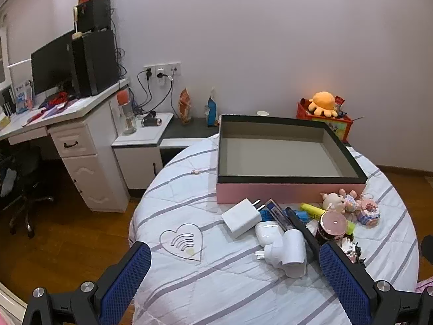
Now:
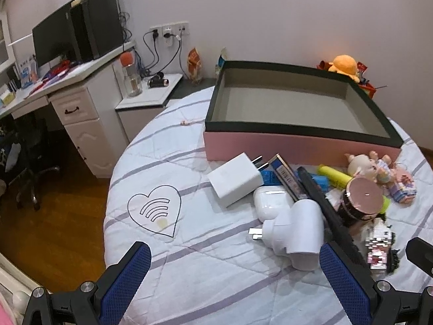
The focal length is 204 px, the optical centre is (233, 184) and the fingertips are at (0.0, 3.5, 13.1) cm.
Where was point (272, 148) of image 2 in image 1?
[266, 193]
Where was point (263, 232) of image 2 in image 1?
[264, 253]
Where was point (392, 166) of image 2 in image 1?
[358, 198]
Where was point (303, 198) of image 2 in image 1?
[290, 228]
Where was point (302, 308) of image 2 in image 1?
[296, 302]
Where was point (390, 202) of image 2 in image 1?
[357, 225]
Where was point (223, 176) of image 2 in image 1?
[233, 216]
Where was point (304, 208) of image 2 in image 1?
[292, 235]
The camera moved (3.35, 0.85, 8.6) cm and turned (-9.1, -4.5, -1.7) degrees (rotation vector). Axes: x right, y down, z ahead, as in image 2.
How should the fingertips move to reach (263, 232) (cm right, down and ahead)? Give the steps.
Match in image 1: (264, 253)
Lens distortion: too large to triangulate
Estimated depth ≈ 18.0 cm
Right of the camera = (x - centre x) · depth / focal length = (263 - 233) · 18.0 / 204 = 2.6 cm
Down from the camera = (y - centre y) · depth / focal length = (232 - 184) · 18.0 / 204 = 4.2 cm
From the fingertips = (right, down, depth) - fingertips = (2.6, 4.2, 18.0) - (0.0, 3.5, 13.1) = (2.6, 0.7, 4.9) cm
Would closing now pinch that exact spot? no
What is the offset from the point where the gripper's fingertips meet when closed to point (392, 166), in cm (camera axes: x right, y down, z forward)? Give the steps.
Match in image 1: (358, 198)
Lens distortion: too large to triangulate
Estimated depth ≈ 23.7 cm
Right of the camera ≈ 23.9 cm
Down from the camera ≈ -2.6 cm
From the fingertips = (right, down, depth) - fingertips = (23.9, -2.6, 23.7) - (0.0, 3.5, 13.1) = (23.9, -6.1, 10.6) cm
Would closing now pinch that exact spot? no
